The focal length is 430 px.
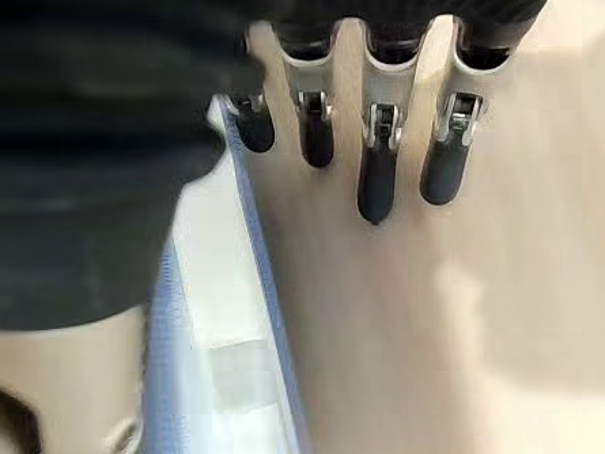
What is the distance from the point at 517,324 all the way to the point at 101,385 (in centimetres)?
13.0

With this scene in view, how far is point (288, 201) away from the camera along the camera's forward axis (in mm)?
185

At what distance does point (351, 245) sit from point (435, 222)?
0.111ft

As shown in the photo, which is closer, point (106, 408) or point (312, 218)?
point (106, 408)

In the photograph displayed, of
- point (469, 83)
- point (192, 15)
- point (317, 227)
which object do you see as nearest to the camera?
point (192, 15)

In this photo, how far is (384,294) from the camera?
0.165 metres

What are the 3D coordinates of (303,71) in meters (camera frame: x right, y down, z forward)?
(0.000, -0.047, 0.130)

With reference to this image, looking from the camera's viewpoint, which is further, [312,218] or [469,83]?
[312,218]

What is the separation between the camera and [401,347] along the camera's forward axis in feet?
0.526

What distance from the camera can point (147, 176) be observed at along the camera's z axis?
6.2 centimetres

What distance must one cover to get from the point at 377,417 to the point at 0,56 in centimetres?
15.8

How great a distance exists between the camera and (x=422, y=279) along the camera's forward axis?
16.0cm

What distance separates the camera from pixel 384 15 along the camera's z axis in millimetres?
85

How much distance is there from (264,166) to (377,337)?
8.8 cm

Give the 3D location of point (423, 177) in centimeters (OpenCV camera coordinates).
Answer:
(4.3, -1.7, 15.1)

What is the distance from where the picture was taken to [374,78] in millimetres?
120

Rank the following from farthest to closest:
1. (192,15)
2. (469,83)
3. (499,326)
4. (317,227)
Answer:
(317,227)
(499,326)
(469,83)
(192,15)

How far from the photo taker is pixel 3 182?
5.4 cm

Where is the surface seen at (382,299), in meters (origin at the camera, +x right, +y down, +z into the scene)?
(0.031, 0.028, 0.165)

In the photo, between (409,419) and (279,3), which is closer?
(279,3)

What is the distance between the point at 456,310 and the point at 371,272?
3.3 cm

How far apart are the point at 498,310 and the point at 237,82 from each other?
123 millimetres

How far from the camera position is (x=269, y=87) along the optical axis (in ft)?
0.641
